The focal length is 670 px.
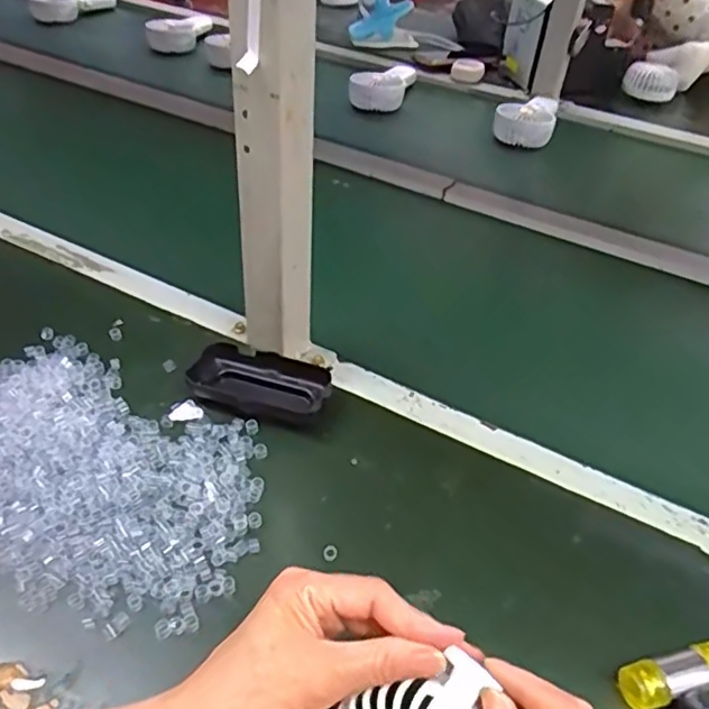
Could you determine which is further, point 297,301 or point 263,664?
point 297,301

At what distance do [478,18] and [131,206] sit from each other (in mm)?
869

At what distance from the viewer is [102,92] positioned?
1.258 meters

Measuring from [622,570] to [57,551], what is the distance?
0.361 meters

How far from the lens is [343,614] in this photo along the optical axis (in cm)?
31.8

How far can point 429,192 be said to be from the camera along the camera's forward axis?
0.858 meters

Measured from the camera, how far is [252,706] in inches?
11.33

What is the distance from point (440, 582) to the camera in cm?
43.1

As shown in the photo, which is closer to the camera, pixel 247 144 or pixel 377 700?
pixel 377 700

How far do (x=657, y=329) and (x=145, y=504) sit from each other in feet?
2.361

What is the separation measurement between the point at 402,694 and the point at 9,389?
1.226 feet

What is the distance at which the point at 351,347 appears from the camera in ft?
3.303

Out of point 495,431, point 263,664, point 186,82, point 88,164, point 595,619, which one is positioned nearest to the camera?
point 263,664

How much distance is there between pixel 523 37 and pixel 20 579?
107.5 centimetres

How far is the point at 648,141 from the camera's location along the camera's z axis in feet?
3.425

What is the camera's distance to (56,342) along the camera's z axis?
562mm

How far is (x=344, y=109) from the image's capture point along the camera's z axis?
1048mm

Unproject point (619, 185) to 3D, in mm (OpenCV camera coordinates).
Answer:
(430, -274, 1084)

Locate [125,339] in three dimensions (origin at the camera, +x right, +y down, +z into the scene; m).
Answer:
(-0.201, -0.013, 0.585)

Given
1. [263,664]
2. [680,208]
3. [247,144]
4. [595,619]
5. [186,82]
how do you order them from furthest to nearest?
[186,82] → [680,208] → [247,144] → [595,619] → [263,664]

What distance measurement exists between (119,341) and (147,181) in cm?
103.6

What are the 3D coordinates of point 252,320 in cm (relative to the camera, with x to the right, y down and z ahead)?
(-8.6, -2.9, 56.5)

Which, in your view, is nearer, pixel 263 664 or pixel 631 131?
pixel 263 664
